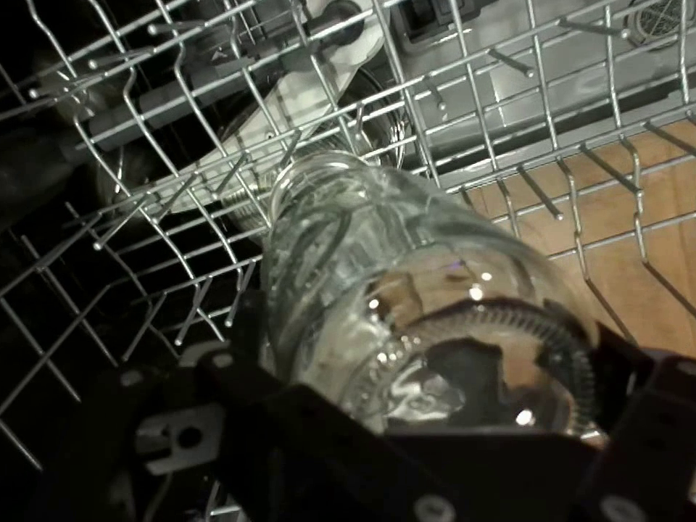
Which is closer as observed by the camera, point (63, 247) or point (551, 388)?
point (551, 388)

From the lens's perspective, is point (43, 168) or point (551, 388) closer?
point (551, 388)

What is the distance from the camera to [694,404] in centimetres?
10.2

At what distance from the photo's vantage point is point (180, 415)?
109 millimetres

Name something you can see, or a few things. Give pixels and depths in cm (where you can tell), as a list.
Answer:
- glass jar (404, 290)
- dishwasher rack (555, 153): 37.7 cm

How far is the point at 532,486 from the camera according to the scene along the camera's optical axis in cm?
8.7

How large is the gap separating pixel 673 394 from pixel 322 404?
7.0 centimetres

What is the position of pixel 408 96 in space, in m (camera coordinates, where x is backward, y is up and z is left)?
(-0.348, 0.107, -0.039)

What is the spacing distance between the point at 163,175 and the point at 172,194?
0.85 inches

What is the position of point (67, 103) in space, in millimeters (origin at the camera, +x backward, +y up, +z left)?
(-364, 112, 199)

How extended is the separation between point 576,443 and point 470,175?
1.080 feet

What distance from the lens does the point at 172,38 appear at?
0.353 metres

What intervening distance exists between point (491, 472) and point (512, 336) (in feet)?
0.166

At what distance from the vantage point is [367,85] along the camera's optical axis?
39.3 cm

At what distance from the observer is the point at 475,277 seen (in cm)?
13.4

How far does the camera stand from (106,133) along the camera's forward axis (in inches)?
13.78

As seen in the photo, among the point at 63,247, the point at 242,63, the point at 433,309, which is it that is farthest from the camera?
the point at 63,247

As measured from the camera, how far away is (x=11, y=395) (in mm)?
322
